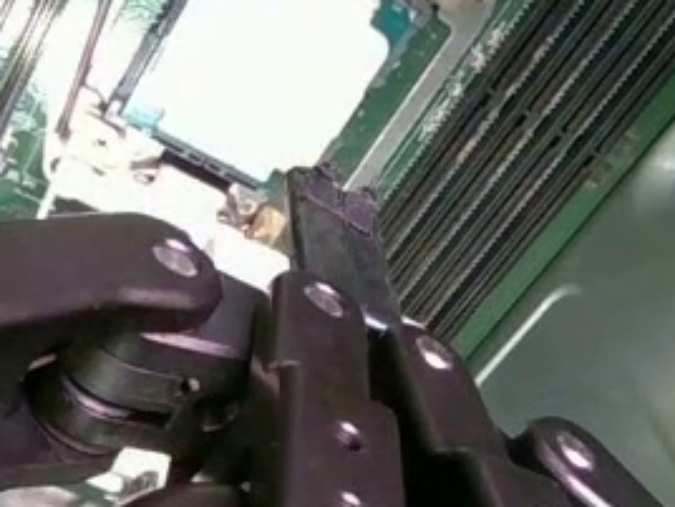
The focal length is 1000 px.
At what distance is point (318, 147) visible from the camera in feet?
0.746

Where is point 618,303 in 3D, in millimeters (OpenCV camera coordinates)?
(63, 12, 234)

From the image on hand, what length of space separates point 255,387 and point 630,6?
0.156 m

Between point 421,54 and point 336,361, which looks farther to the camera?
point 421,54

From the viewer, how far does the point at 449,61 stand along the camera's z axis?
0.748 ft

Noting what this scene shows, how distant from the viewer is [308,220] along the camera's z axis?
0.486 ft

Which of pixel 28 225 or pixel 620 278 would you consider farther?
pixel 620 278

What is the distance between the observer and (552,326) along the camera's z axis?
252mm

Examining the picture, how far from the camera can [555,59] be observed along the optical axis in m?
0.227

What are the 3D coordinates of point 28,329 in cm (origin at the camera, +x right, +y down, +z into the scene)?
(-2.9, 0.7, 9.2)

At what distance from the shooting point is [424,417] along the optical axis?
0.112 metres

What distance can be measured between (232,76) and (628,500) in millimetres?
132

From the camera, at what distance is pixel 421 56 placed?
228 millimetres

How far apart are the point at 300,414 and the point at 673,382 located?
0.136 meters

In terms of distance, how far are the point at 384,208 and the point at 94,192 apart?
0.070 metres

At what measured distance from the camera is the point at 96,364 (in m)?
0.105

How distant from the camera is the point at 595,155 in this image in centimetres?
24.1

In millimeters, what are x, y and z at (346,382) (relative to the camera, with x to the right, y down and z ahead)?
(1, 14, 105)

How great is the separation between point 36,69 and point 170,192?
0.134 ft
